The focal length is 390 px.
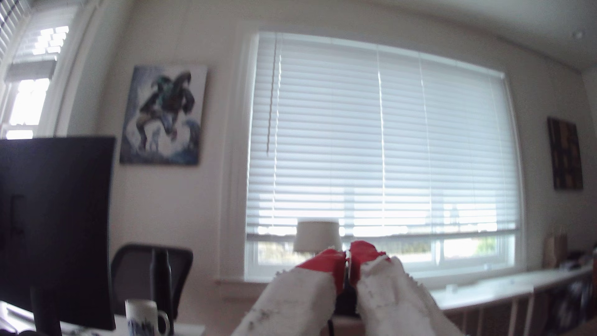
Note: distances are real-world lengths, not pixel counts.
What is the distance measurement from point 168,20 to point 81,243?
6.563ft

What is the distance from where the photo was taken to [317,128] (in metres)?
2.206

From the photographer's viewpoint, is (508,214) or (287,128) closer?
(287,128)

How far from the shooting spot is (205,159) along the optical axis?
2047 millimetres

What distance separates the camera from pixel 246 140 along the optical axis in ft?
6.921

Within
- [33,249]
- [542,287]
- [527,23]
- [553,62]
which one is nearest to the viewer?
[33,249]

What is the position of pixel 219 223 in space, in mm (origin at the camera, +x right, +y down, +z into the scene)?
(-501, 251, 1985)

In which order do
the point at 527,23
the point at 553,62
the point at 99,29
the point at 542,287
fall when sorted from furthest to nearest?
the point at 553,62 → the point at 527,23 → the point at 99,29 → the point at 542,287

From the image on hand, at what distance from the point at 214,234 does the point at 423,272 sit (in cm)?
122.1

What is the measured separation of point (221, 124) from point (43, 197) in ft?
4.900

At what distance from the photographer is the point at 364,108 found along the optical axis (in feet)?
7.522

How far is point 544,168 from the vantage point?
2498mm

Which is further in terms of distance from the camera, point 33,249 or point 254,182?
point 254,182

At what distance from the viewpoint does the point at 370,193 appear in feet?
7.160

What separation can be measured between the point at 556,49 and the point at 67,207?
12.008 ft

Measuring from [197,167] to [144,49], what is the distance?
89.2 cm

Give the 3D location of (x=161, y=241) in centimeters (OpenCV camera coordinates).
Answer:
(-81.9, 35.4, 189.9)

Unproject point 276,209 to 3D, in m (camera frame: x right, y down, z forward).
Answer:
(-0.200, 0.182, 2.064)

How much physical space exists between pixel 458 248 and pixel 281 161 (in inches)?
47.69

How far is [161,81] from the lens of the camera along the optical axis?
2.092 meters

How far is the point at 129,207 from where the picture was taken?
6.240 ft

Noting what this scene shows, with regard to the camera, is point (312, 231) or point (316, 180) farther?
point (316, 180)

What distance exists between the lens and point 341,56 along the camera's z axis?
7.712 ft
